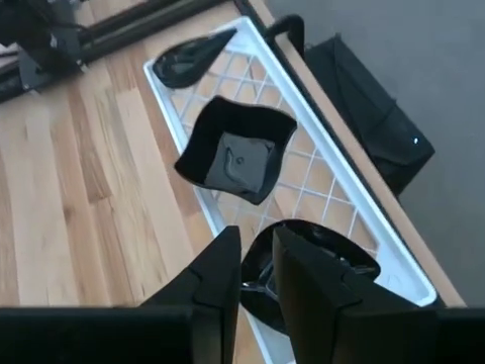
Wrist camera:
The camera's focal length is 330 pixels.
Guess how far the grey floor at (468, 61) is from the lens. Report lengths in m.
1.547 m
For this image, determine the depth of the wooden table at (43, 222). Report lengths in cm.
51.1 cm
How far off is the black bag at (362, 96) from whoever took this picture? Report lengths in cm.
95.5 cm
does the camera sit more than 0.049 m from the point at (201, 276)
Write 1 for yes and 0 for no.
1
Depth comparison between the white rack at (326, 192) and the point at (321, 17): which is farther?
the point at (321, 17)
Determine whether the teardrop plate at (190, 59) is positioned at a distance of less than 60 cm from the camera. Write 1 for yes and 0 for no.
1
